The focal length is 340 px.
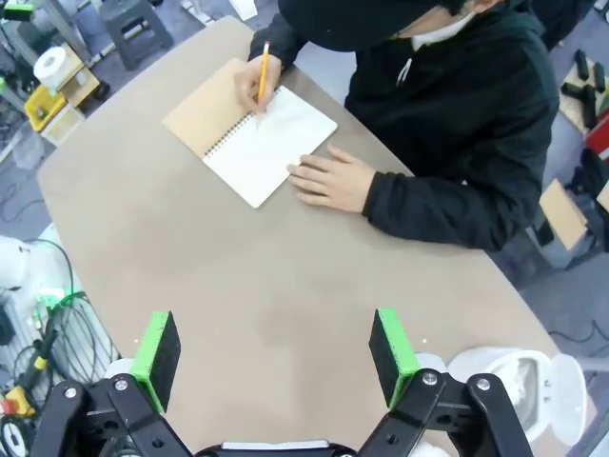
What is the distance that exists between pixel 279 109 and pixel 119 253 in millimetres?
396

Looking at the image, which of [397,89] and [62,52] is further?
[62,52]

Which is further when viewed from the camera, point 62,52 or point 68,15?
point 68,15

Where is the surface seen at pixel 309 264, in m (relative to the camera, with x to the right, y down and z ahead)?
(0.007, 0.044, 0.545)

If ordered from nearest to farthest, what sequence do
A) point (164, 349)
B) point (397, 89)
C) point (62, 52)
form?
point (164, 349), point (397, 89), point (62, 52)

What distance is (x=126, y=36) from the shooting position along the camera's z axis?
171.0cm

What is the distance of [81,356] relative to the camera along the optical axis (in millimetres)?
666

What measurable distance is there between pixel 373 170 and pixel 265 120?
0.221 meters

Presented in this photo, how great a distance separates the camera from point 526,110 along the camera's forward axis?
38.5 centimetres

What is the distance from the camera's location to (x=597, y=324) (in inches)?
49.10

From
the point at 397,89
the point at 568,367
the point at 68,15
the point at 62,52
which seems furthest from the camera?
the point at 68,15

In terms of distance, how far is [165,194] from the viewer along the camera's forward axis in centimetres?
59.0

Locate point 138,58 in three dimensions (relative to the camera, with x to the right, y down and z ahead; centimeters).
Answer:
(-101.8, -108.5, 174.8)

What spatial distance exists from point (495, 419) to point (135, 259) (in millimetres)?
604

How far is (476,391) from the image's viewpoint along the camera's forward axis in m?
0.085

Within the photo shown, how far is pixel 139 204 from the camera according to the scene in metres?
0.589

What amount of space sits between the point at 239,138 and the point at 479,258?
46.8 cm

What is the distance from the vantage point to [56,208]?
600 mm

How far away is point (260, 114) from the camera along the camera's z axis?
0.570 m

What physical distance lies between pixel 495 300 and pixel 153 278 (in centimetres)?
58.0

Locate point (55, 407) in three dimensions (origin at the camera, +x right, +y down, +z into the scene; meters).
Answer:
(-0.072, 0.049, 0.072)

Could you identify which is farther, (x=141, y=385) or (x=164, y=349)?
(x=164, y=349)

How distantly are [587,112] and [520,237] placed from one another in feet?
4.301
